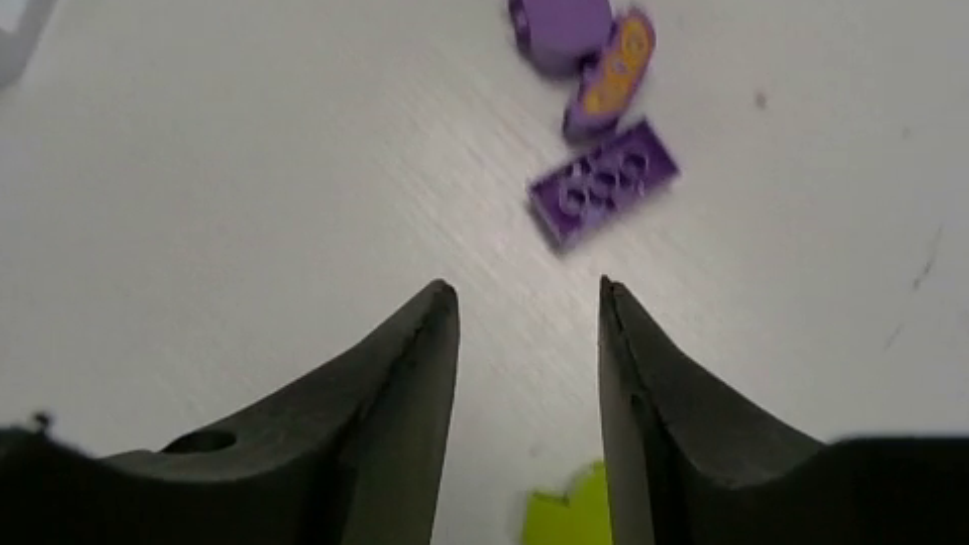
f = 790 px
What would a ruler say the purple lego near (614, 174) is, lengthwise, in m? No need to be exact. 0.07
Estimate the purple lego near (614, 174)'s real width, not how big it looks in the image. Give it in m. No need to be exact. 0.03
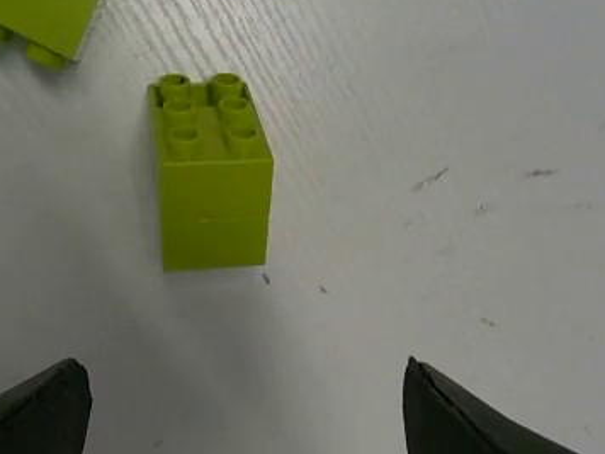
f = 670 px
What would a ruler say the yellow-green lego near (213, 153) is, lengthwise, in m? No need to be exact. 0.06
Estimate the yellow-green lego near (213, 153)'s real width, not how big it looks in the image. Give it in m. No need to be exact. 0.03
